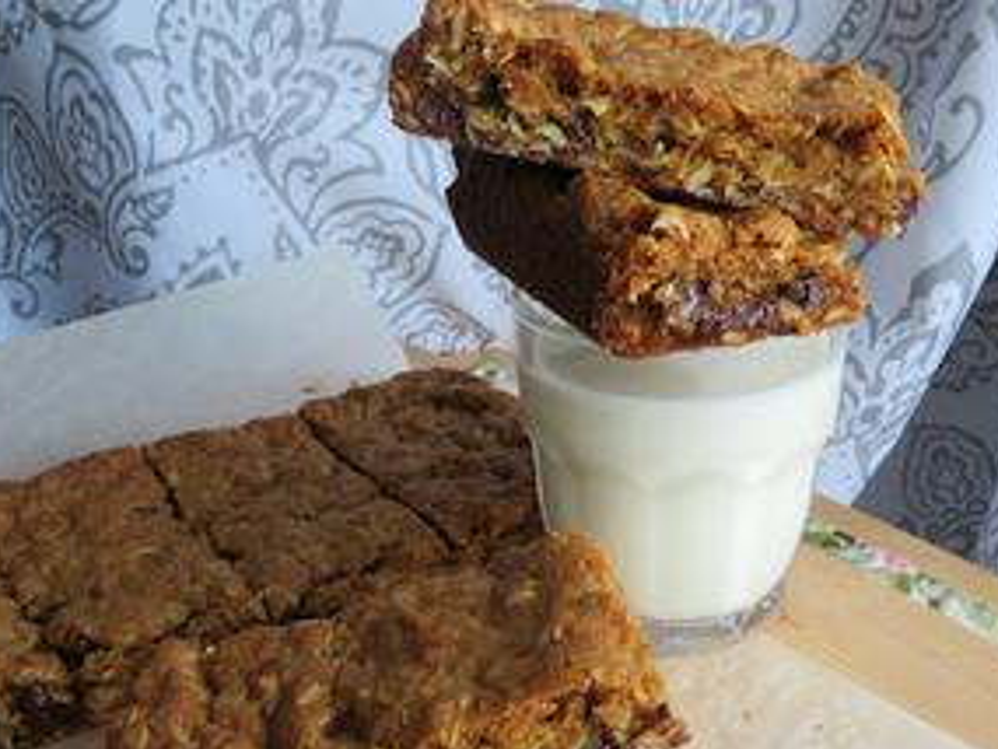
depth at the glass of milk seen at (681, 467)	20 inches
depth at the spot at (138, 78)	26 inches
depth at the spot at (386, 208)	28 inches
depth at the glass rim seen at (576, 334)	20 inches
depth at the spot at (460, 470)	23 inches
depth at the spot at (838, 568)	23 inches
